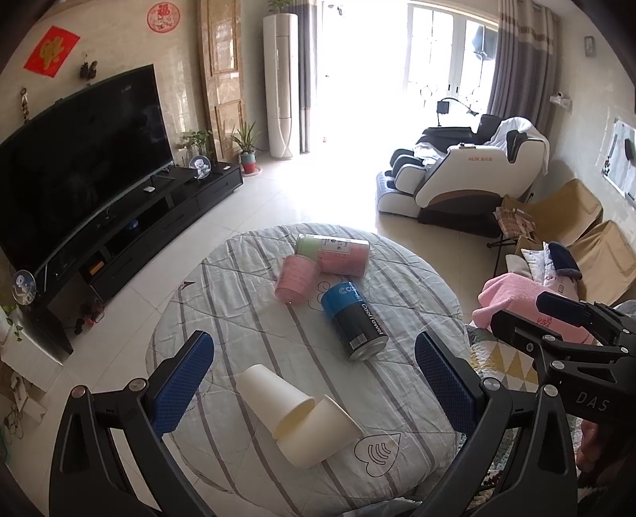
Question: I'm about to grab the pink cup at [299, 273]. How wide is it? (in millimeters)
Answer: 61 mm

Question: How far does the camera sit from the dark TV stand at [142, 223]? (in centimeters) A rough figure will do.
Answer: 139 cm

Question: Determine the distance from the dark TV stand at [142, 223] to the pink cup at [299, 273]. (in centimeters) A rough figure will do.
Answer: 154 cm

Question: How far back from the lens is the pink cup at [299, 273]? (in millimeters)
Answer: 400 mm

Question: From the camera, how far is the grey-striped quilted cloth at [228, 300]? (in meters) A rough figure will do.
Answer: 0.42 m

